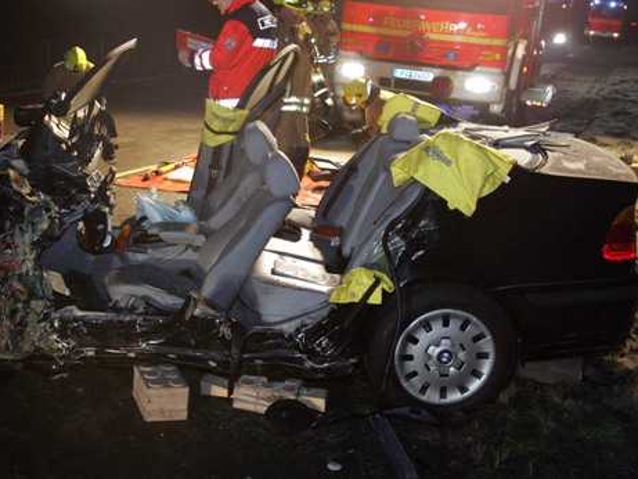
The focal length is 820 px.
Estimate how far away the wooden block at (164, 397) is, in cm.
380.5
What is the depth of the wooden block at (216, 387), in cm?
401.6
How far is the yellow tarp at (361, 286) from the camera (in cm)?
380.5
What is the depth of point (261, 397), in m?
3.93
